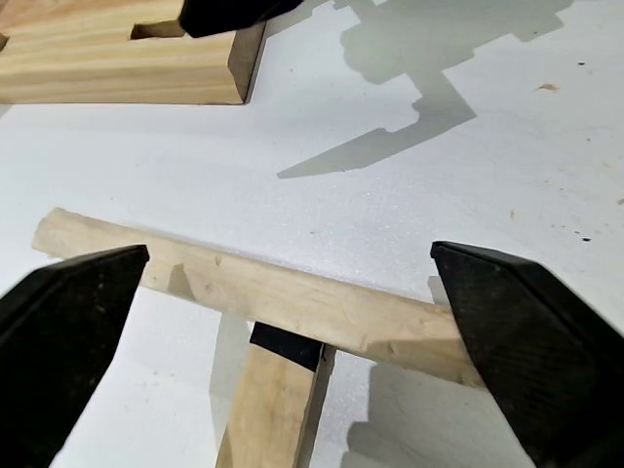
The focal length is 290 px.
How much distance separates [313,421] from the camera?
11.3 centimetres

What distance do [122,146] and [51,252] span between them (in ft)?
0.290

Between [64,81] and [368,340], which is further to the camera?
[64,81]

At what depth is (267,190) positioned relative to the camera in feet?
0.502

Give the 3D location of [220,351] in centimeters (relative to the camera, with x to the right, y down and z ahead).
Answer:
(-3.9, 4.6, 13.0)

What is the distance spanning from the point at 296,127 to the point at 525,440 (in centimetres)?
15.6

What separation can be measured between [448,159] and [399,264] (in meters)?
0.056

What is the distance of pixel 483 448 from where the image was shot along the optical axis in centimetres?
9.9

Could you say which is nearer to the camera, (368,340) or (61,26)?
(368,340)

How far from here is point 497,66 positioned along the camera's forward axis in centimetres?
14.8

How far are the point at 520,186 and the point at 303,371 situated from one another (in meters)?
0.118

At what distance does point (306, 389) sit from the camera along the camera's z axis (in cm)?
10.3

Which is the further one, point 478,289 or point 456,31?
point 456,31

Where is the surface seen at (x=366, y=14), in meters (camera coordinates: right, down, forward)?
(0.034, -0.141, 0.179)

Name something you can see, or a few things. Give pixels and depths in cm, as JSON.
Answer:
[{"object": "short crossbar", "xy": [292, 304], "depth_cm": 10.5}]

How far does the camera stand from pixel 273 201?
150mm

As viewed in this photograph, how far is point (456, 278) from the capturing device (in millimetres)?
81

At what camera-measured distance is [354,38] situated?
0.175 m
